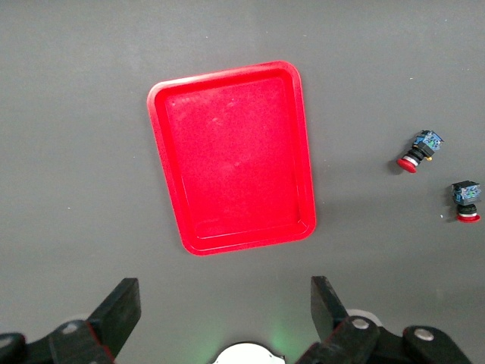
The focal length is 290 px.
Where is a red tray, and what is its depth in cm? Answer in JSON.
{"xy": [229, 128], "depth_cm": 54.3}
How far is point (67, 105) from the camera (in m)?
0.52
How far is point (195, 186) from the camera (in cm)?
57.3
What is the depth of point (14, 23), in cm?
48.5
